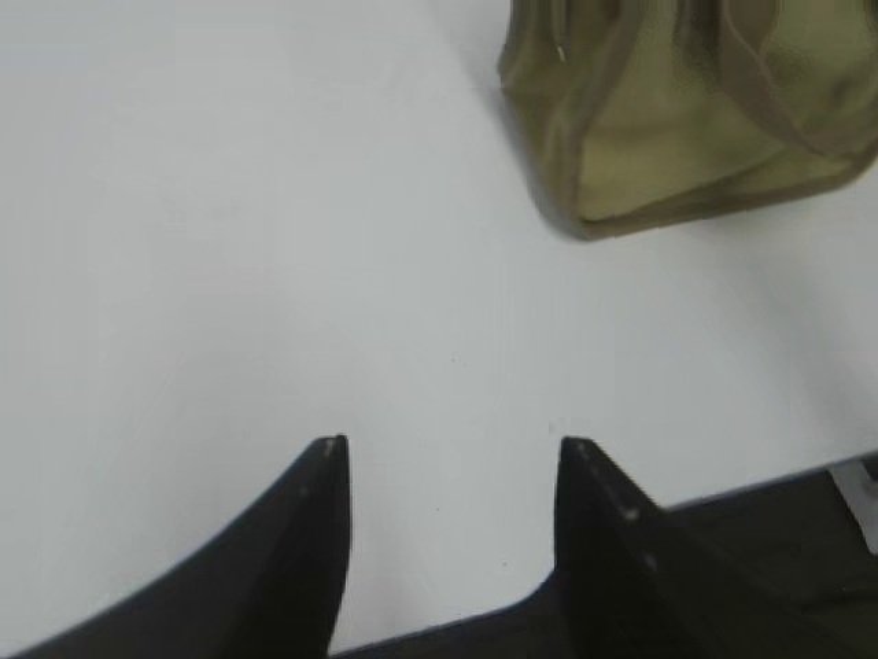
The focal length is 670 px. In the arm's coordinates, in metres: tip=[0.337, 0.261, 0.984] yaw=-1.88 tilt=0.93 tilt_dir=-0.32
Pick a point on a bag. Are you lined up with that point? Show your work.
Bag: pixel (663, 110)
Going straight down, the gripper lands at: (441, 640)
Offset right in the image ≈ 0.109 m
Offset up in the image ≈ 0.231 m
Image right, in the arm's axes = (cos(yaw), sin(yaw)) = (cos(-1.88), sin(-1.88)) = (-0.304, -0.953)
Image up, in the arm's axes = (-sin(yaw), cos(yaw)) = (0.953, -0.304)
Move = offset right * image right + offset up * image up = 0.109 * (-0.304, -0.953) + 0.231 * (0.953, -0.304) = (0.187, -0.174) m
New position = tip + move = (0.337, 0.261) + (0.187, -0.174) = (0.524, 0.087) m
Distance to move = sqrt(0.187^2 + (-0.174)^2) = 0.255 m
Lined up (within 0.02 m)? 0.255 >= 0.02, so no
